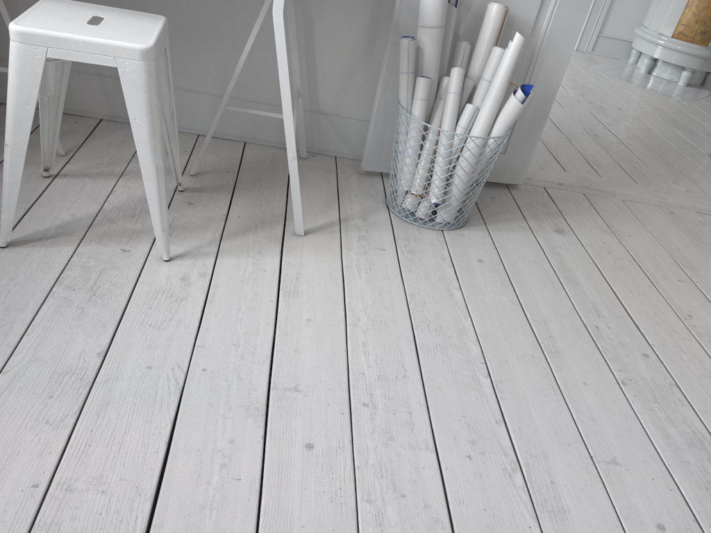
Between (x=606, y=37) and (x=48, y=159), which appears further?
(x=606, y=37)

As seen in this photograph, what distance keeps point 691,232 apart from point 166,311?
2.05 meters

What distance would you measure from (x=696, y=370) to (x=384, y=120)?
49.2 inches

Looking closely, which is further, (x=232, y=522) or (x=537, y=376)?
(x=537, y=376)

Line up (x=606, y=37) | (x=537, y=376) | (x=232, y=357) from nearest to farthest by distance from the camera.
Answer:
(x=232, y=357) → (x=537, y=376) → (x=606, y=37)

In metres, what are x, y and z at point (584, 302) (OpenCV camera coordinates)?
(0.68, 0.11, 1.84)

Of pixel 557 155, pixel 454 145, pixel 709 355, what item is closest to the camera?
pixel 709 355

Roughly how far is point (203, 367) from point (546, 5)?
5.35 feet

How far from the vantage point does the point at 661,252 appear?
7.32 ft

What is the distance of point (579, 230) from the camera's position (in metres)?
2.25

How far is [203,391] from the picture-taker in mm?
1259

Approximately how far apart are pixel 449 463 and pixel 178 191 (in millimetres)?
1195

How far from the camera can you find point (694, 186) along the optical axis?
2.90 metres

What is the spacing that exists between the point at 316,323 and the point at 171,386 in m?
0.39

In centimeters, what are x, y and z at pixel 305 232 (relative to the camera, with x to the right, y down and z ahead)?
(-15, -10, 186)

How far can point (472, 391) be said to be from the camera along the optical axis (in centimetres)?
142

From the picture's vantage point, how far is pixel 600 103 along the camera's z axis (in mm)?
3887

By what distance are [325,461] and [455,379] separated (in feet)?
1.34

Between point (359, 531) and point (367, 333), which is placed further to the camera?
point (367, 333)

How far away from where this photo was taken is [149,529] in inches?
40.1

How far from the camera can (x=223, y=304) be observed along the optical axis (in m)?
1.50

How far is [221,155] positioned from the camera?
2.20 metres

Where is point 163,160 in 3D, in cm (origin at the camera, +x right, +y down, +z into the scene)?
(-47, -25, 150)
